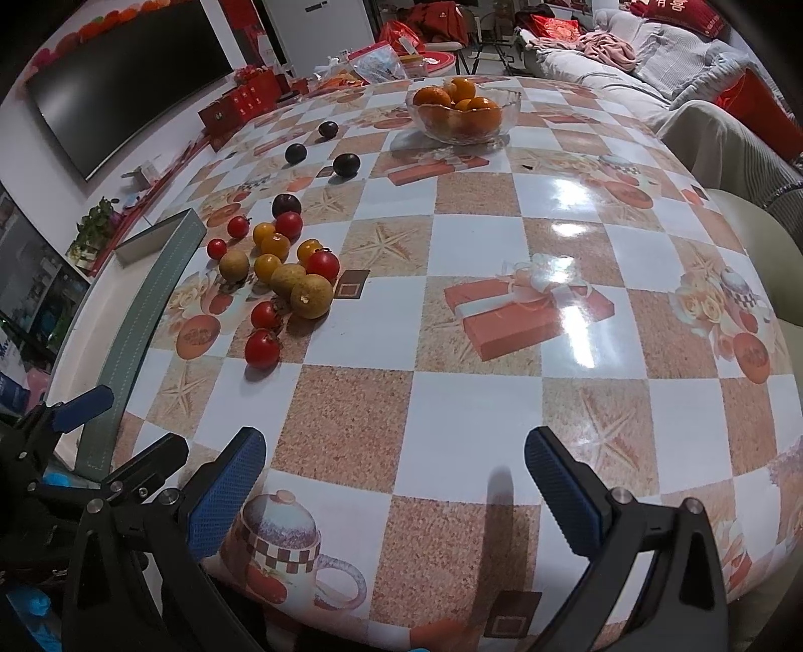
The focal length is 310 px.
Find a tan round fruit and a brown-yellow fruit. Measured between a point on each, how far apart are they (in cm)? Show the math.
Tan round fruit: pixel (310, 300), depth ≈ 17.3 cm
Brown-yellow fruit: pixel (235, 266), depth ≈ 21.2 cm
Difference in the image plane ≈ 8.3 cm
Depth difference = 21.2 − 17.3 = 3.9 cm
Straight-line distance = √(difference in the image plane² + depth difference²) = √(8.3² + 3.9²) = 9.2 cm
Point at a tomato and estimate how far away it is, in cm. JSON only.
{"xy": [321, 263], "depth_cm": 18.8}
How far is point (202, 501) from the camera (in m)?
0.062
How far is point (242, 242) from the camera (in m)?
0.257
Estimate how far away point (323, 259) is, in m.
0.189
